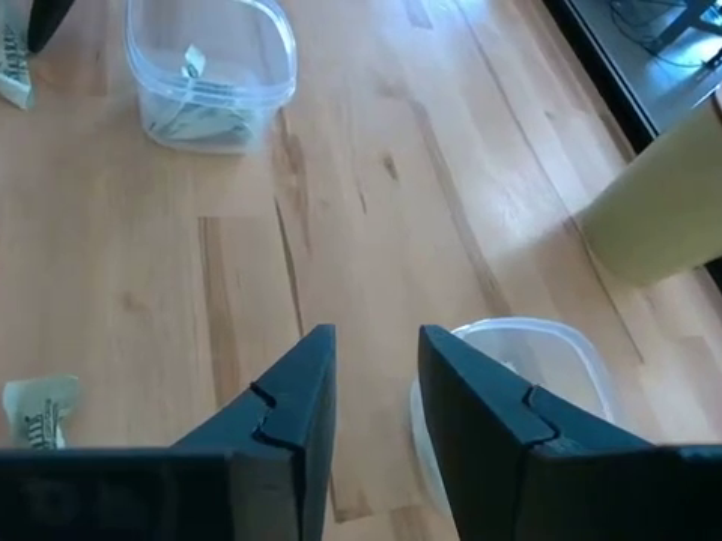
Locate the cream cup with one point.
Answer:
[706,190]

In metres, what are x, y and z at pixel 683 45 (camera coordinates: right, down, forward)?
(2.074, -1.448, 3.190)

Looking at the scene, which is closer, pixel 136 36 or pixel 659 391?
pixel 136 36

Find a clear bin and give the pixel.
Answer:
(524, 361)

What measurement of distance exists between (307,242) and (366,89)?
15.1 cm

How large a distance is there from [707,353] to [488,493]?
36.9 centimetres

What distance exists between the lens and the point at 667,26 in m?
3.172

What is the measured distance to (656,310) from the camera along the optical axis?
364 millimetres

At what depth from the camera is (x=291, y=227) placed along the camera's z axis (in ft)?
0.896

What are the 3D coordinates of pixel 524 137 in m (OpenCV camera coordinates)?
(0.134, -0.110, 0.408)

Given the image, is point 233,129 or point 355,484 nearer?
point 355,484

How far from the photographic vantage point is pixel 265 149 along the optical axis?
0.295m

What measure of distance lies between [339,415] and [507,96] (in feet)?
1.079

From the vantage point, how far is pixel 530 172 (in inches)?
15.26

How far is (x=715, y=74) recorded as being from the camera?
3182mm

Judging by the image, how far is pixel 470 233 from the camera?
1.074 ft

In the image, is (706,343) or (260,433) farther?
(706,343)

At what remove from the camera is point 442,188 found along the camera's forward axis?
0.339 meters

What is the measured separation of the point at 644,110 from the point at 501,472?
1.685 feet
